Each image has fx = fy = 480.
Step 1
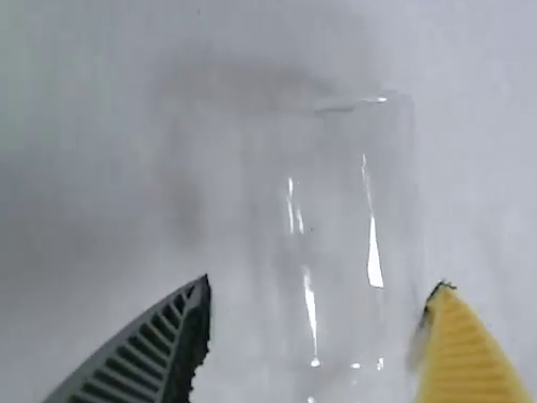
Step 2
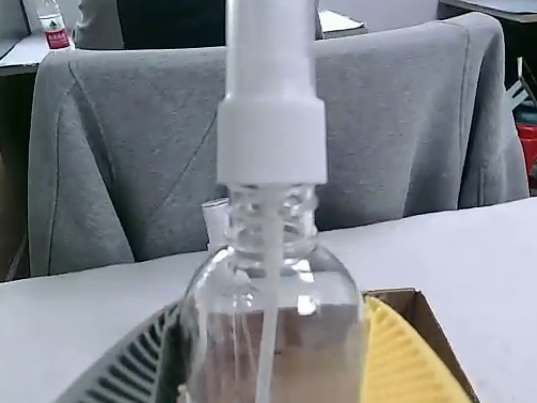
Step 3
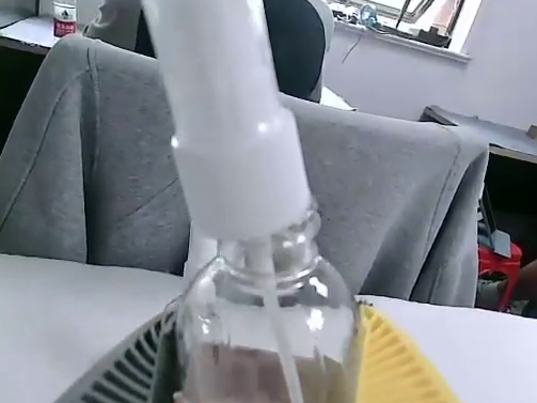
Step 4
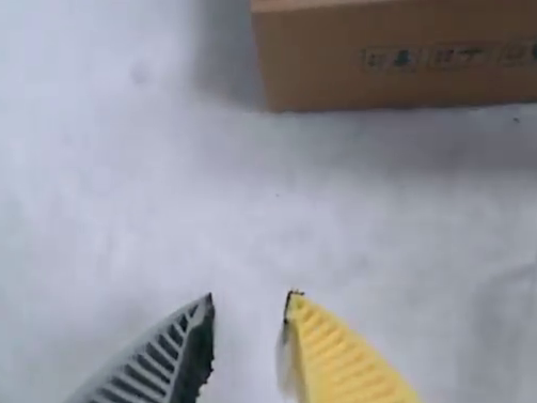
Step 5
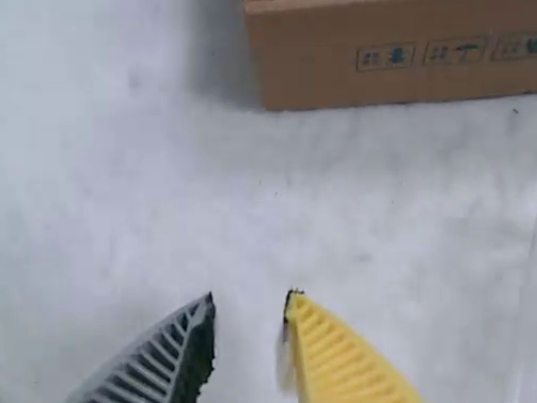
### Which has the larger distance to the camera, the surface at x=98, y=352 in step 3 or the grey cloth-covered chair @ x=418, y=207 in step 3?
The grey cloth-covered chair @ x=418, y=207 in step 3

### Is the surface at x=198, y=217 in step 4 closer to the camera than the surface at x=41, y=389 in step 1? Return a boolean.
False

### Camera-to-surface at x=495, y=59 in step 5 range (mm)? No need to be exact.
167 mm

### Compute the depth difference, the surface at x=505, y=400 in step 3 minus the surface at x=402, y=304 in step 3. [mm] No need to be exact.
-103 mm

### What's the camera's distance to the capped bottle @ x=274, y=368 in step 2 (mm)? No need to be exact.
96 mm

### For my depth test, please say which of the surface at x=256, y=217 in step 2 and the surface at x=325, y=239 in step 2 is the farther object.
The surface at x=325, y=239 in step 2

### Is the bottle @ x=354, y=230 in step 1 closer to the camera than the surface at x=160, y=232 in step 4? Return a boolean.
True

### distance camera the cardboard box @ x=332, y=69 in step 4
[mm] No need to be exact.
172 mm

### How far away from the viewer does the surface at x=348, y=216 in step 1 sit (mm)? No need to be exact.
155 mm

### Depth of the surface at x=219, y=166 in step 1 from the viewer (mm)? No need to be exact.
150 mm

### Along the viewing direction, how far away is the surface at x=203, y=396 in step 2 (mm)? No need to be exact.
103 mm

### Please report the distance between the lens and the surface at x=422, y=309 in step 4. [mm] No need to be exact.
158 mm

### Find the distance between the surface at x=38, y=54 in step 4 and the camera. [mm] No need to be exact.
229 mm

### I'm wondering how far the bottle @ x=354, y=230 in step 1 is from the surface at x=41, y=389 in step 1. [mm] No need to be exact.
114 mm

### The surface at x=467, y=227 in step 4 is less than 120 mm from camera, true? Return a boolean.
False

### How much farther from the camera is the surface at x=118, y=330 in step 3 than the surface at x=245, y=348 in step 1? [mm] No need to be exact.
245 mm

